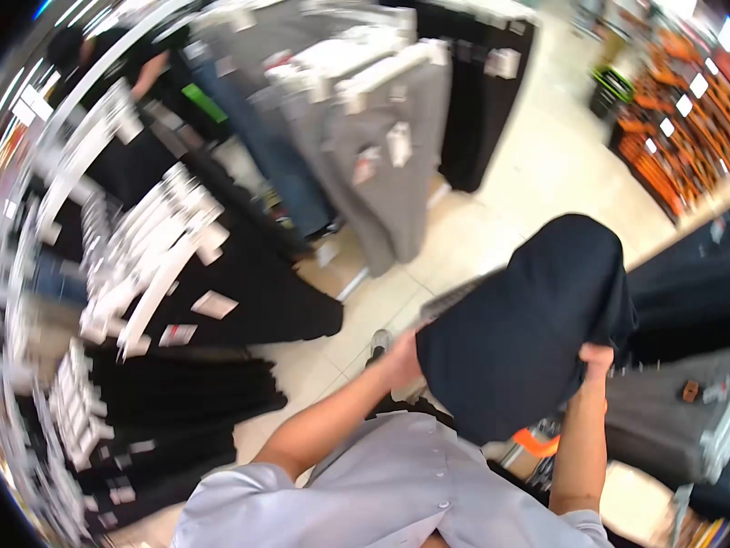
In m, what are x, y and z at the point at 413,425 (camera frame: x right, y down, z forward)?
(0.080, 0.259, 0.424)

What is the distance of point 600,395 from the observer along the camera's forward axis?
24.2cm

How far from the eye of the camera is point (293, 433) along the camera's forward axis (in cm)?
34.1

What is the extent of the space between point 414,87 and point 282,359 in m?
1.348

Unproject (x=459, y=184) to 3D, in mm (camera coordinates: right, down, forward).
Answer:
(508, -486, 1401)

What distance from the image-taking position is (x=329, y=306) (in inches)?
52.58

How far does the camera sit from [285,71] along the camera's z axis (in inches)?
15.47

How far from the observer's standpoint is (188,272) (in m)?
1.205

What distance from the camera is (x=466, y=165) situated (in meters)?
1.240

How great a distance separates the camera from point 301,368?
1.347m

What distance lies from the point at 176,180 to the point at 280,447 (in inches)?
17.51

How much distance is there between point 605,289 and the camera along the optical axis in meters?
0.192

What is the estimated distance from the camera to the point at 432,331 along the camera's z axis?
329 millimetres

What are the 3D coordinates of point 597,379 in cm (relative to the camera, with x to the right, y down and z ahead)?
(28.8, 13.3, 24.1)
